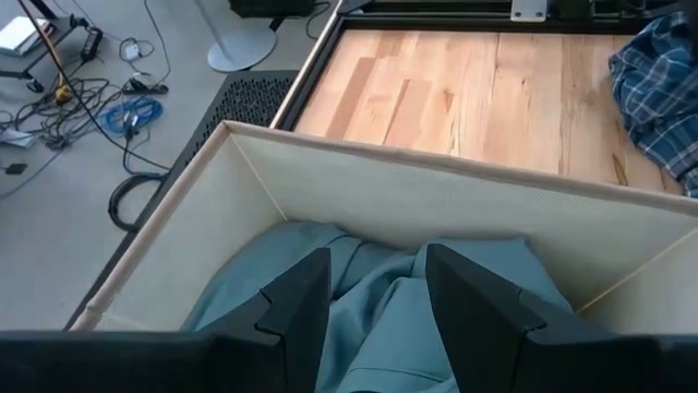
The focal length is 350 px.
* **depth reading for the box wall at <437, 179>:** 22.0 cm
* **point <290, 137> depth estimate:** 24.2 cm
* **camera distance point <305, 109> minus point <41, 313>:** -75.5 cm
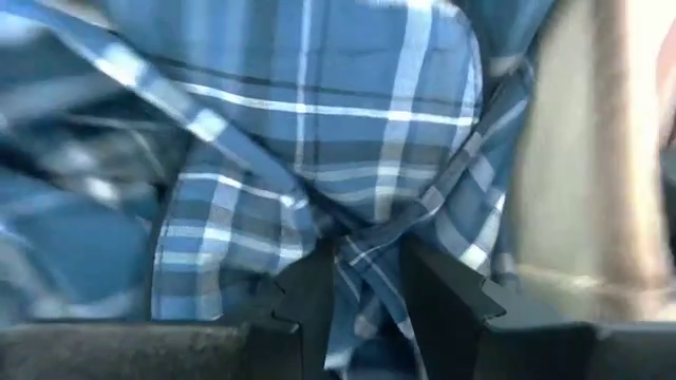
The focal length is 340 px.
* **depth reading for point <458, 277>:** 7.5 cm
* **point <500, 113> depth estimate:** 10.4 cm
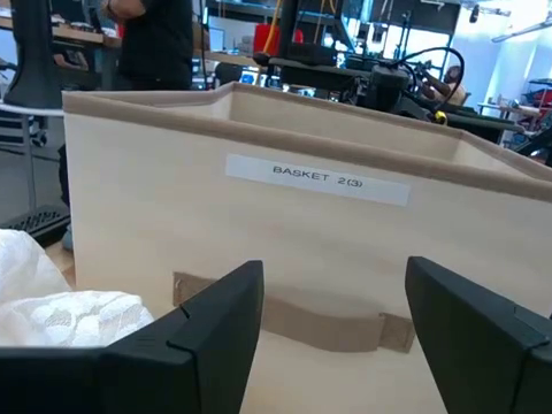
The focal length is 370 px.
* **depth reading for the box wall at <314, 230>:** 20.7 cm
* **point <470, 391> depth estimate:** 7.1 cm
